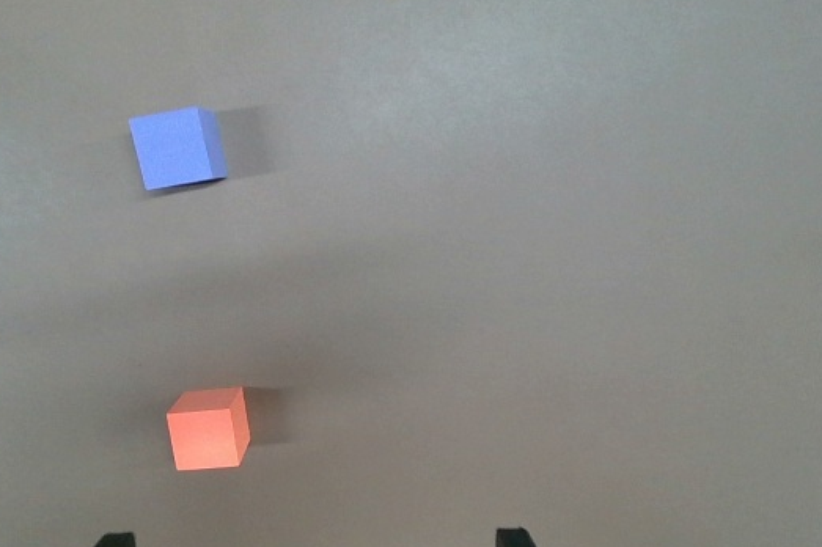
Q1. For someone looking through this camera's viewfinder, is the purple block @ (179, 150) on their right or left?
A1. left

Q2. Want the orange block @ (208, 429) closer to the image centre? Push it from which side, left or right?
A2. left

